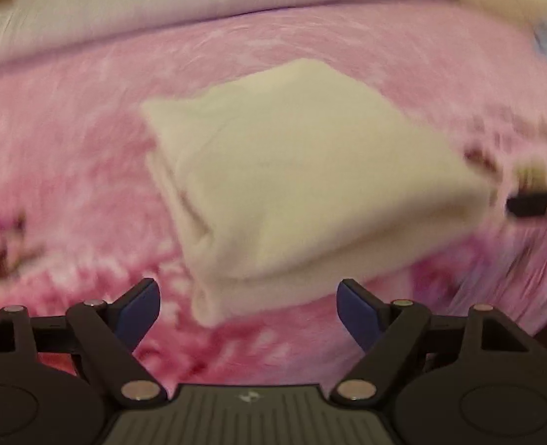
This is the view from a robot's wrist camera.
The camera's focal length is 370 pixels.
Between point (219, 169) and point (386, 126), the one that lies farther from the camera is point (386, 126).
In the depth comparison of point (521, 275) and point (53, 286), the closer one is point (53, 286).
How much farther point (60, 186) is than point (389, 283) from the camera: 10.3cm.
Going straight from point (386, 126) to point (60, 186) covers 32.9cm.
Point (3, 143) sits 44.1cm from the camera.
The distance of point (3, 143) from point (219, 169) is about 43.8cm.
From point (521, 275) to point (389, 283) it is 14.7cm.
